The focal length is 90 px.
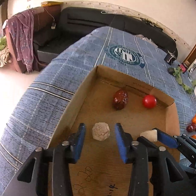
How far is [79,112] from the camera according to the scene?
149 mm

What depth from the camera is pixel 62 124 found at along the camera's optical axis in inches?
4.16

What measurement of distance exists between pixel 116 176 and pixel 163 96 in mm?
186

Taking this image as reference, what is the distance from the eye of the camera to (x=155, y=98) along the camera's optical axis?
171mm

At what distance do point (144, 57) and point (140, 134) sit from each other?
1.033ft

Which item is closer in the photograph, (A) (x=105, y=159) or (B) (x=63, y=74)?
(A) (x=105, y=159)

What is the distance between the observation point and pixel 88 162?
0.107 m

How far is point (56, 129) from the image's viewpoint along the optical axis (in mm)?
95

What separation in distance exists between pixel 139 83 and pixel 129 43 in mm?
307

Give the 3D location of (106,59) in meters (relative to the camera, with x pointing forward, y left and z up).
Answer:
(0.249, -0.025, 0.110)

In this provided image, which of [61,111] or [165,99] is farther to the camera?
[165,99]

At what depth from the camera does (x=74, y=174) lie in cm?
9.3

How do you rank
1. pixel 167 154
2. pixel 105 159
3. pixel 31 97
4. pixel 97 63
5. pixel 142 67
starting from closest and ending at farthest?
pixel 167 154, pixel 105 159, pixel 31 97, pixel 97 63, pixel 142 67

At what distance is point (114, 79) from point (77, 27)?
127.3 cm

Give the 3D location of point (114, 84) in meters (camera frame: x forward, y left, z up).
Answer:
(0.193, -0.035, 0.028)

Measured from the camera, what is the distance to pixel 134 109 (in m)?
0.173

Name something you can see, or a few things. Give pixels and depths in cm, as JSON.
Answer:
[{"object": "open cardboard box", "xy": [74, 108], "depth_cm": 12.9}, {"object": "red tomato", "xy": [149, 101], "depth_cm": 16.7}, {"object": "wrinkled red date", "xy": [120, 99], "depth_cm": 15.5}]

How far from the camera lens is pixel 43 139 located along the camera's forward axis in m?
0.113
